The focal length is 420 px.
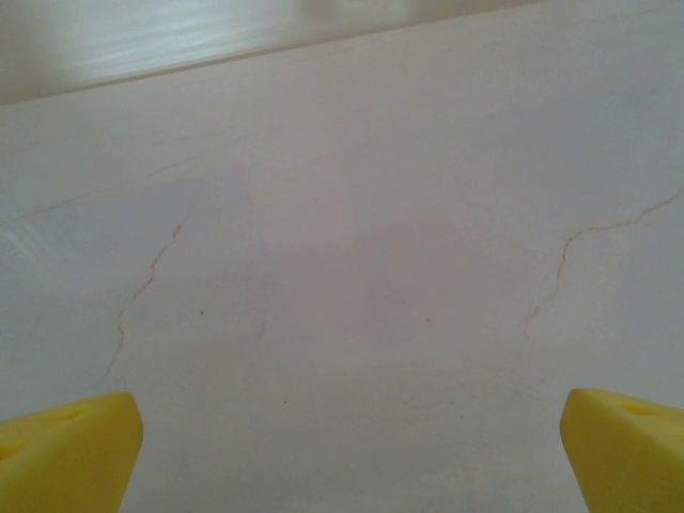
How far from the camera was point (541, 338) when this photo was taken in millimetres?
170

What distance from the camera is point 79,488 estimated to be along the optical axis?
0.261 ft

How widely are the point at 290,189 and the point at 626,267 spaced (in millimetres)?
179

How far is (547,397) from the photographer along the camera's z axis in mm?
154

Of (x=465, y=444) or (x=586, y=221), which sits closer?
(x=465, y=444)

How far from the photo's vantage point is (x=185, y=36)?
1.262 ft

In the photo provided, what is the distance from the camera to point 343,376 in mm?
169

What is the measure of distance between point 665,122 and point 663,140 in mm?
21

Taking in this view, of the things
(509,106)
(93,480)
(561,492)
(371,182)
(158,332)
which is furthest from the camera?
(509,106)

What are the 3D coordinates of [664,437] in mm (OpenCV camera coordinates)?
(55, 31, 71)

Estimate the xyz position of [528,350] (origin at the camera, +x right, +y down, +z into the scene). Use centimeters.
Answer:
(7.4, 3.8, 16.8)

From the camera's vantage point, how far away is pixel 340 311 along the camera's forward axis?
0.190m

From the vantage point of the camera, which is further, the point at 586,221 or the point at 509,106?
the point at 509,106

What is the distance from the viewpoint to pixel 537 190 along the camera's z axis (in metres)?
0.228

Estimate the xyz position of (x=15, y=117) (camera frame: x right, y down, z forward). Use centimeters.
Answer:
(-28.9, -12.3, 36.7)

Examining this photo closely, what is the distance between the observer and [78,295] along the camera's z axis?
0.216 metres

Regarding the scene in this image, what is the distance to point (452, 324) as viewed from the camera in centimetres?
17.9

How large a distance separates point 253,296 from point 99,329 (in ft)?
0.246

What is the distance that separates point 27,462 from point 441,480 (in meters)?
0.119

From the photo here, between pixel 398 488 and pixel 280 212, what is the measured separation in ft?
0.506

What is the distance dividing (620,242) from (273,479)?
186 mm

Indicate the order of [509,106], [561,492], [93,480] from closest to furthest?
[93,480] < [561,492] < [509,106]
